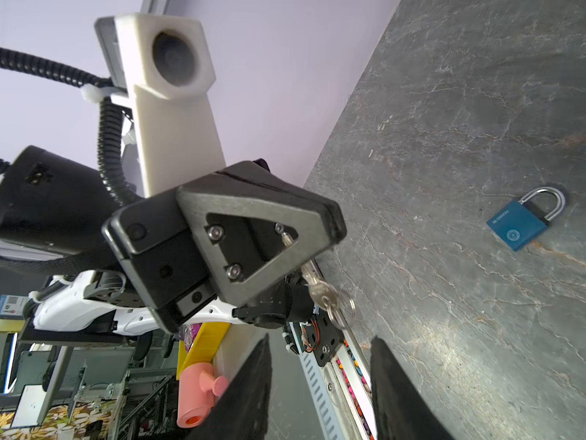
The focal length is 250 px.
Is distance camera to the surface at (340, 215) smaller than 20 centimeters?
Yep.

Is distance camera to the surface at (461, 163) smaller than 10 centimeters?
Nope.

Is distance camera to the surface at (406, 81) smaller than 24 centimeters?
Nope.

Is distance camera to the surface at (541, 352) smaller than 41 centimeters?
Yep.

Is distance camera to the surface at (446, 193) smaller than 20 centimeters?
Nope.

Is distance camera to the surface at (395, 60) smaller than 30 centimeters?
Nope.

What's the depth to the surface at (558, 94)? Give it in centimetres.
Measured from the camera, the surface at (558, 94) is 22.3 centimeters away.

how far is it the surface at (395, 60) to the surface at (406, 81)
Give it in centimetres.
The distance separating the surface at (395, 60) and the surface at (406, 81) is roughly 6.9 centimeters.

